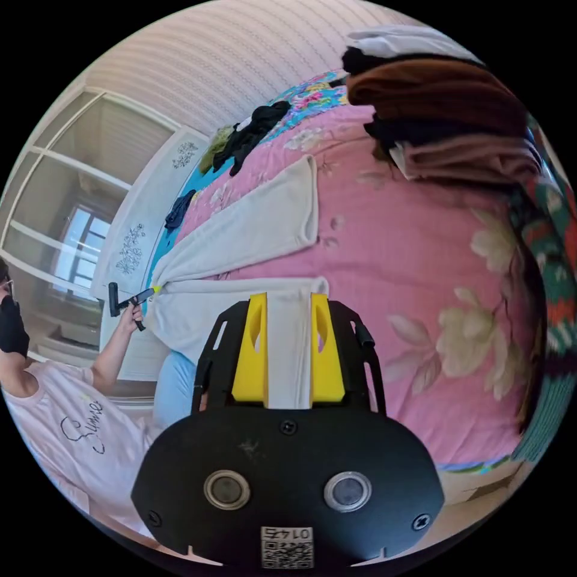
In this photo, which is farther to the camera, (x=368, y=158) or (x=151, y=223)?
(x=151, y=223)

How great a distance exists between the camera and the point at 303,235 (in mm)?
244

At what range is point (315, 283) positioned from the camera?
0.21 meters

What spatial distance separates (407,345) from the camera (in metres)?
0.14

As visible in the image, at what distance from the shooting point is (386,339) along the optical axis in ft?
0.49

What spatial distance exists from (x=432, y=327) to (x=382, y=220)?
0.14 meters

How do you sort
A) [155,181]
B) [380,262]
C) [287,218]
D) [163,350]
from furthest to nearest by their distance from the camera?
[163,350]
[155,181]
[287,218]
[380,262]

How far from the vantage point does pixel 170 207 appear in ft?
3.31

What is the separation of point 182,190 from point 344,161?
138.8 cm

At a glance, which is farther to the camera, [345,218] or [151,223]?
[151,223]

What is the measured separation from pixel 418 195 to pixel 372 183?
0.231 ft

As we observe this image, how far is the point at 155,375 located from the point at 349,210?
5.608 feet

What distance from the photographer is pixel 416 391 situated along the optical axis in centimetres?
12.0

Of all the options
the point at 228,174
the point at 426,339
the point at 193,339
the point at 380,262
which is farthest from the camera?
the point at 228,174

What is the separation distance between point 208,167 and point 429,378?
4.348 feet

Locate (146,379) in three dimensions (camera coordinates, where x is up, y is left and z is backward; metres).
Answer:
(-0.709, 1.190, -1.006)

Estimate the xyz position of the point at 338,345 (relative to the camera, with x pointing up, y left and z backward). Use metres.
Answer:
(-0.025, -0.025, -0.078)

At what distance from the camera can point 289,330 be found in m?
0.22

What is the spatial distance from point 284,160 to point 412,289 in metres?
0.40

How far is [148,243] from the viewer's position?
93.0 centimetres

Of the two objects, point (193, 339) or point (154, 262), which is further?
point (154, 262)

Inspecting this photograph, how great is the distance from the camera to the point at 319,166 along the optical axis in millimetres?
266

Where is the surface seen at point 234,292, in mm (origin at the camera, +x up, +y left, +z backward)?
(4, 95, -291)
